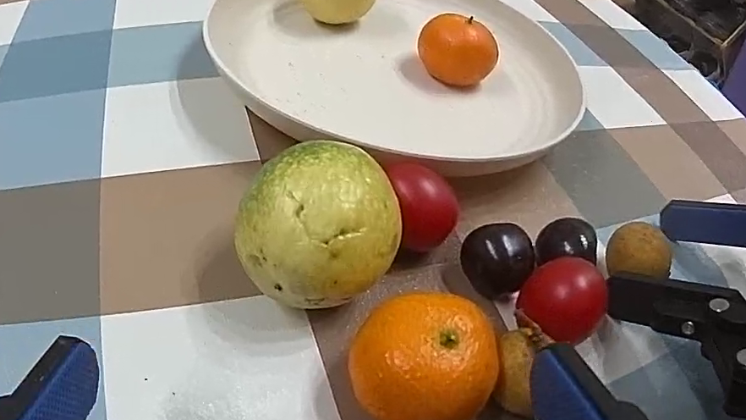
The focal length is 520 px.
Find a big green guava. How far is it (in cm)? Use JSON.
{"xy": [317, 234], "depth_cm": 15.6}
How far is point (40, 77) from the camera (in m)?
0.27
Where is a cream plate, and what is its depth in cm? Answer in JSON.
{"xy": [497, 135], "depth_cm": 26.1}
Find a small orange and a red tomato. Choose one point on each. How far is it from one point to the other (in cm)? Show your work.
Small orange: at (457, 48), depth ≈ 27.9 cm
Red tomato: at (421, 207), depth ≈ 19.6 cm
Difference in the image plane ≈ 9.6 cm
Depth difference = 27.9 − 19.6 = 8.3 cm
Distance = √(difference in the image plane² + depth difference²) = √(9.6² + 8.3²) = 12.7 cm
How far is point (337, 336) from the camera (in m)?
0.18
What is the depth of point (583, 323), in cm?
16.0
